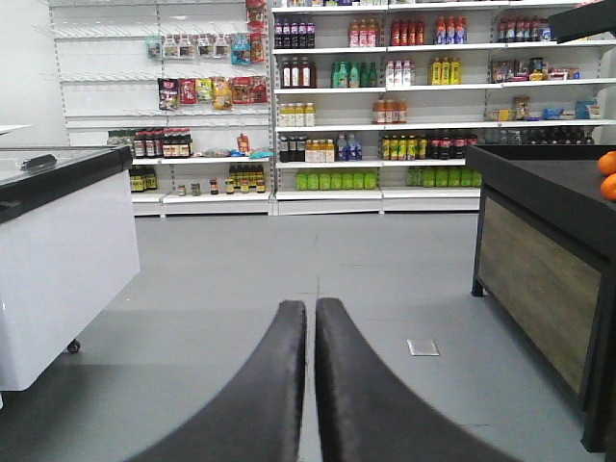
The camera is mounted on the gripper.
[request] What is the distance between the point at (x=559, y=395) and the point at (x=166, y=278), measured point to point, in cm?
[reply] about 197.9cm
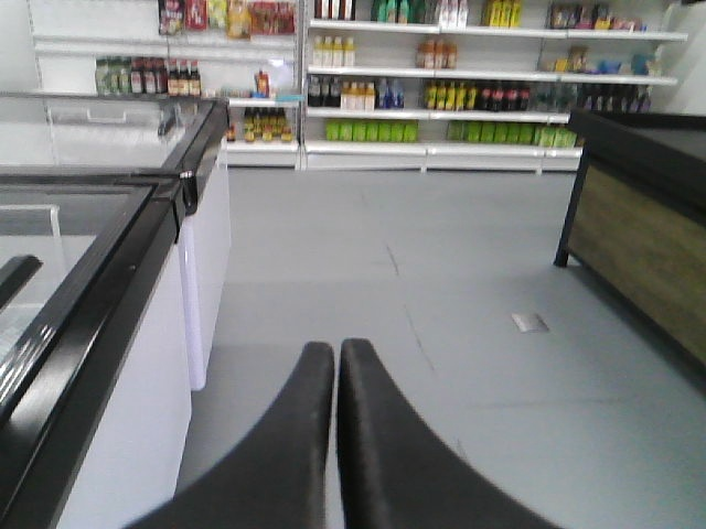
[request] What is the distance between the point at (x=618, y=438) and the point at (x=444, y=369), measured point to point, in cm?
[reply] about 53.6cm
